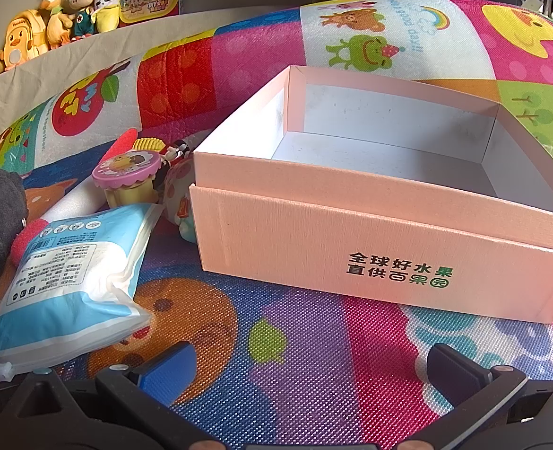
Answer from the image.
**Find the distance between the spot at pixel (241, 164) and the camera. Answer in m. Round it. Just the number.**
0.14

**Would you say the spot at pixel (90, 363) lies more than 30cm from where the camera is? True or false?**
False

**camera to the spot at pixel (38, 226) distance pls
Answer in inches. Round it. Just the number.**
8

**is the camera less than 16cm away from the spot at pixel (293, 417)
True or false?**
True

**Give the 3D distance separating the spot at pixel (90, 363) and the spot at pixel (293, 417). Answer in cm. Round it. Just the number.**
11

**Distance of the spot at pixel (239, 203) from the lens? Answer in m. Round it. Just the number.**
0.15

